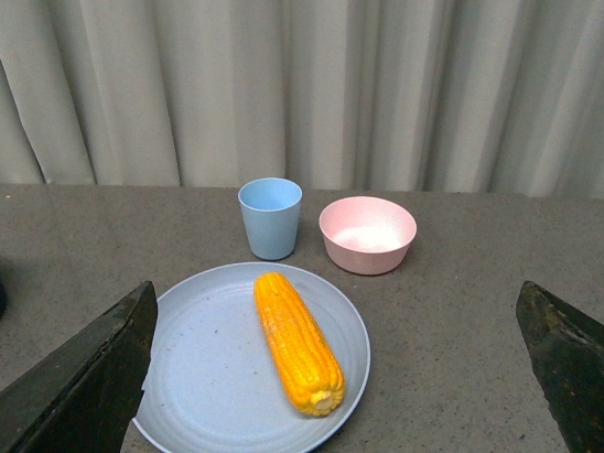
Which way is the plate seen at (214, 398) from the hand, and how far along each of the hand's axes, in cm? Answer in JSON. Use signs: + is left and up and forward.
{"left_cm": 7.6, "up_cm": -27.8, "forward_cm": 16.6}

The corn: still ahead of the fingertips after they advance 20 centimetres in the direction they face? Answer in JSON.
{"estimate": false}

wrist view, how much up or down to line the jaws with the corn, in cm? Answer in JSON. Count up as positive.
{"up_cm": -23.5}

